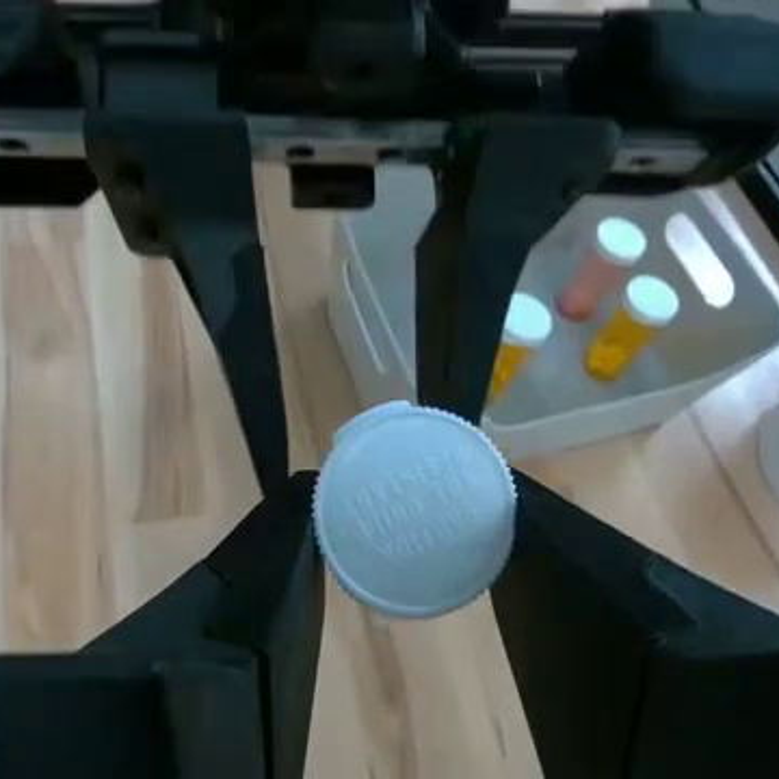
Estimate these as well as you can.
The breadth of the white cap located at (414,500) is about 1.0 inches.
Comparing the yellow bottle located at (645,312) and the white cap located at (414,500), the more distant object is the yellow bottle.
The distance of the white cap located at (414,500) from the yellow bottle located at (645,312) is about 11.3 inches.
